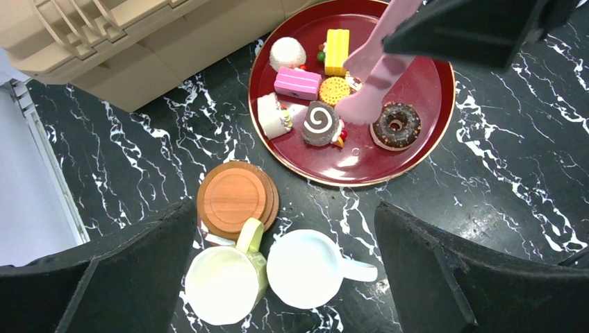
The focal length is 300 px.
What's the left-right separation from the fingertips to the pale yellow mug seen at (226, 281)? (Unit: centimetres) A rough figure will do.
Left 7 cm.
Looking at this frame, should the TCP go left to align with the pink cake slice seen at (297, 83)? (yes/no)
No.
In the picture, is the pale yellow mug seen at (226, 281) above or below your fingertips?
Below.
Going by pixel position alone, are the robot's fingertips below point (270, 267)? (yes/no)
No.
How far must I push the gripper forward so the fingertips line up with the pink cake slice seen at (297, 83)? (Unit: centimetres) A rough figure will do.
~30 cm.
